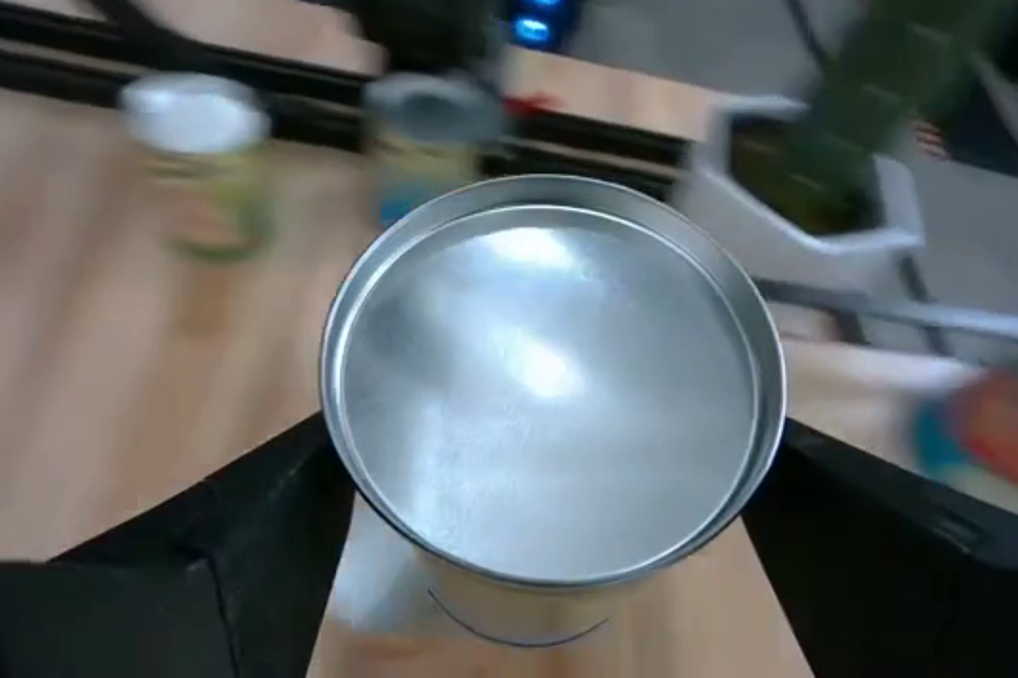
Which of the cylindrical can at 195,117 or the silver lid at 552,365 is the shorter distance from the camera?
The silver lid is nearer the lens.

Can I get the width of the cylindrical can at 195,117?
6.4 centimeters or so.

What's the actual width across the silver lid at 552,365?
Roughly 6.9 centimeters.

What's the physical length of the cylindrical can at 195,117?
Somewhere around 11.4 centimeters.

